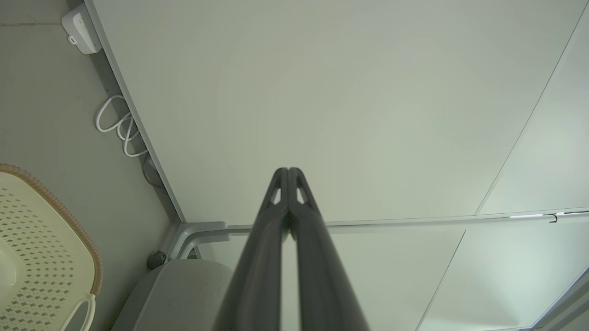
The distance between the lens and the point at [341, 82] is 23.0 in.
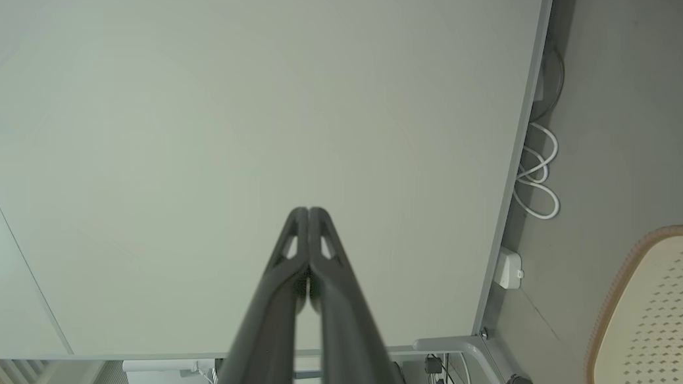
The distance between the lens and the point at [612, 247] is 22.5 in.
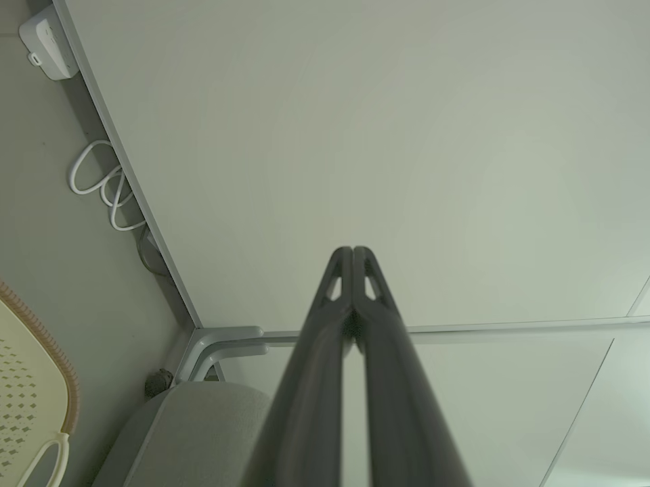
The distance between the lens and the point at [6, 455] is 16.0 in.
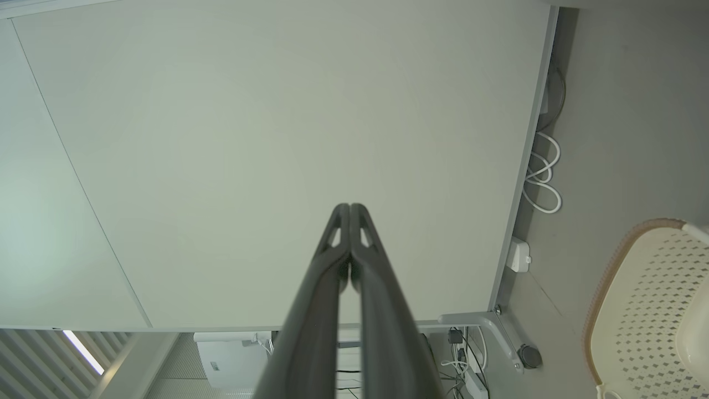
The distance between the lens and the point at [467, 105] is 23.8 in.
